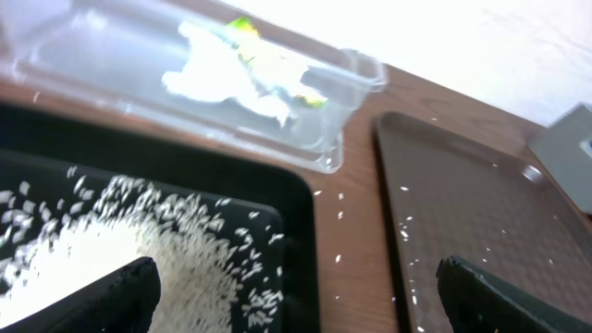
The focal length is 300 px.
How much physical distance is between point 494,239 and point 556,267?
0.259 feet

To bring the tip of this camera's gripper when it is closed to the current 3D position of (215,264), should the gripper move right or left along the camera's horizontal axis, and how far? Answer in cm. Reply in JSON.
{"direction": "left", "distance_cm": 5.4}

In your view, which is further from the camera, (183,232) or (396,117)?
(396,117)

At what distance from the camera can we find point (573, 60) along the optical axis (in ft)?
1.86

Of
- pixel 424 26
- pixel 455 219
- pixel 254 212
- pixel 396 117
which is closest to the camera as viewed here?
pixel 254 212

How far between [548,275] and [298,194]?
0.30m

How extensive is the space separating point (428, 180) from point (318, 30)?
13.68 inches

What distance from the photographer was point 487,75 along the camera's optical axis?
1.944 ft

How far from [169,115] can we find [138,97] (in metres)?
0.03

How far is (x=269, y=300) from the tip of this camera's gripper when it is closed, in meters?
0.12

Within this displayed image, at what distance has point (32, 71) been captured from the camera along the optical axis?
10.10 inches

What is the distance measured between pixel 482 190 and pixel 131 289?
41.4 centimetres

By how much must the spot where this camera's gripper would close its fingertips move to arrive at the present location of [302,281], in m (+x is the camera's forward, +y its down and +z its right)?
(0.099, 0.040, 0.004)

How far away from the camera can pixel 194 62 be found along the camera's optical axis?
0.807 feet

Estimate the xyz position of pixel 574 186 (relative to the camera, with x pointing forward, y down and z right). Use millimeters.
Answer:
(456, 29, 425)

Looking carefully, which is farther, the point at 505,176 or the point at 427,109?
the point at 427,109

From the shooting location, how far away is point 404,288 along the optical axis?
0.24 metres

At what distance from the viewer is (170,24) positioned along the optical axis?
22.0 centimetres

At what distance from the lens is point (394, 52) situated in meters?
0.57

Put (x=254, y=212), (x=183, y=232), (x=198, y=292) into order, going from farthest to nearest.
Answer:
1. (x=254, y=212)
2. (x=183, y=232)
3. (x=198, y=292)

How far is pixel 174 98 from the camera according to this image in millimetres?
278

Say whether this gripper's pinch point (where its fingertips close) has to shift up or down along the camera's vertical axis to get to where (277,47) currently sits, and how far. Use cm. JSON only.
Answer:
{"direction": "up", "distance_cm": 12.4}

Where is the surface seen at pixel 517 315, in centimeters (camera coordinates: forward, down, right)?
(6.1, 3.0, 4.5)

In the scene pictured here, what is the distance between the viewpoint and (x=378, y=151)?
361 mm

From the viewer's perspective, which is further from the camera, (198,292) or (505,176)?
(505,176)

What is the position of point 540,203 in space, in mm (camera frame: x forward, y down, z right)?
(413, 51, 338)

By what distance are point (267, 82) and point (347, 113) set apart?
76 mm
